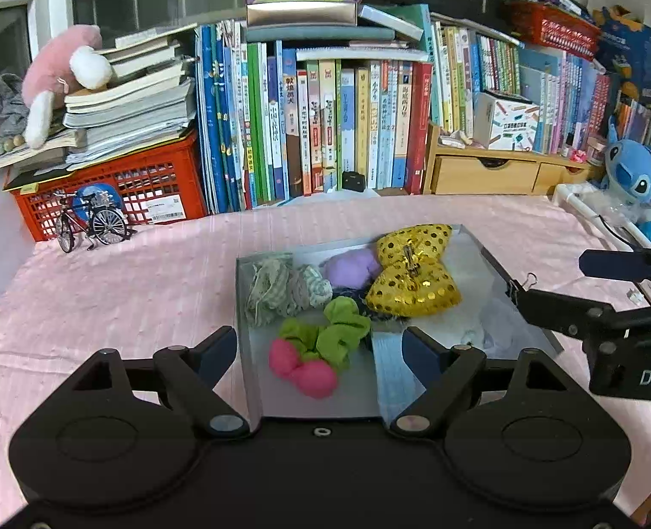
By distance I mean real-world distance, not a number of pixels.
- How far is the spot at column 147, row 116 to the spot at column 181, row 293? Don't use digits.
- twenty-four centimetres
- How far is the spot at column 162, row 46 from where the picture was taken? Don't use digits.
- thirty-one centimetres
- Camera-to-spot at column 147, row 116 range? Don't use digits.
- thirty-four centimetres
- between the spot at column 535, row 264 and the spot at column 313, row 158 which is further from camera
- the spot at column 313, row 158
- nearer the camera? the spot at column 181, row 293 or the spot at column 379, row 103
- the spot at column 181, row 293
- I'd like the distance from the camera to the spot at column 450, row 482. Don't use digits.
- four centimetres
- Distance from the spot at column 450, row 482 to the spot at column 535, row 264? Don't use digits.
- forty-five centimetres
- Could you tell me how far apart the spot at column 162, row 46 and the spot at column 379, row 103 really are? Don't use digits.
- thirty-four centimetres
